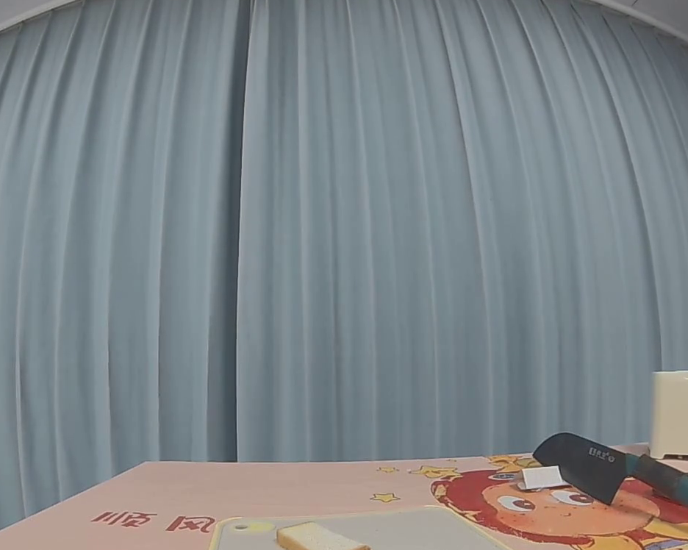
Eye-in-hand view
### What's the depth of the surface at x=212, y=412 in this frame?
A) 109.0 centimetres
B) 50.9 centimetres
A)

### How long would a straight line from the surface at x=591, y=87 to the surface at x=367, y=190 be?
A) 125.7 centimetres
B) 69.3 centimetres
A)

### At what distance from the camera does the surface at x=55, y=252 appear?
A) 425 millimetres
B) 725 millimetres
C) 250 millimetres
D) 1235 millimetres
D)

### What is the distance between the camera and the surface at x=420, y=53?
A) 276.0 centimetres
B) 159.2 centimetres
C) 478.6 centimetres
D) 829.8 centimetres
B)

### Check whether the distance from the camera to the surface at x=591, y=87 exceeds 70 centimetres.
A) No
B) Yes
B)

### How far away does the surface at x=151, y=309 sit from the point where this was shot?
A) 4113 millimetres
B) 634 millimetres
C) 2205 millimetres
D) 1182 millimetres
D)

